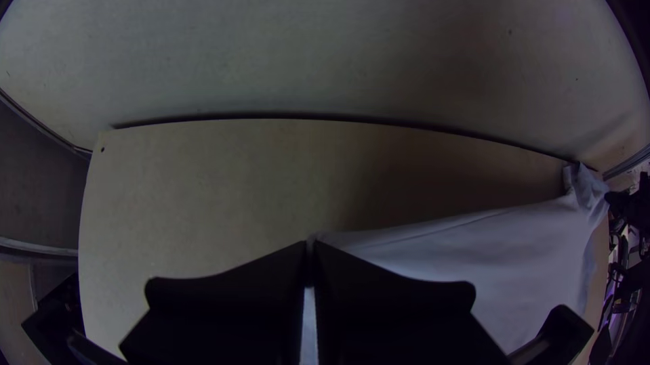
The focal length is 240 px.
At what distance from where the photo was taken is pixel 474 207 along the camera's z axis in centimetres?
22.5

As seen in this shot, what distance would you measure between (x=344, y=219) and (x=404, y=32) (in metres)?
0.164

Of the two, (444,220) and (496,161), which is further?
(496,161)

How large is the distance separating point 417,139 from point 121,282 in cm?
35.7

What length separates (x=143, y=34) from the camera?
11.4cm

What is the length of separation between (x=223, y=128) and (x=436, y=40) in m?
0.212

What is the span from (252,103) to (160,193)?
0.132 metres

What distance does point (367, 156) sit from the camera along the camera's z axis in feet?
0.733

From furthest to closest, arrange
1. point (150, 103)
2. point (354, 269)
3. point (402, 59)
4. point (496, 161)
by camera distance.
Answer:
point (496, 161)
point (150, 103)
point (402, 59)
point (354, 269)

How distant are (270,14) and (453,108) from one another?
210 millimetres

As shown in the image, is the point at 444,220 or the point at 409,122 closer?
the point at 444,220

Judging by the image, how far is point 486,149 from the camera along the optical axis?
25.3 centimetres

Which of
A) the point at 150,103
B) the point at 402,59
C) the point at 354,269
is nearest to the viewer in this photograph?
the point at 354,269

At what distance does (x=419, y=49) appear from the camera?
0.158 m

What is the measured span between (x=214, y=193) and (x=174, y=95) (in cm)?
11.5

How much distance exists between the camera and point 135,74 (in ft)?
0.498

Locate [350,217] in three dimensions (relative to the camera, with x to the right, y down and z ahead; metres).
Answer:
(0.022, 0.030, 0.205)

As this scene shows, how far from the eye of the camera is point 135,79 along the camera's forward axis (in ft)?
0.521

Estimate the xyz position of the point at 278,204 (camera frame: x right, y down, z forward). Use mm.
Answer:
(-40, 19, 201)

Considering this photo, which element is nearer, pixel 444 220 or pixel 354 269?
pixel 354 269

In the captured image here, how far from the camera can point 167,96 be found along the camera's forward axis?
0.639ft

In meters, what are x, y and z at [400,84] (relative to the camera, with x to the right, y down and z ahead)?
(0.073, -0.093, 0.202)

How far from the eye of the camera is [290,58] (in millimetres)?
172
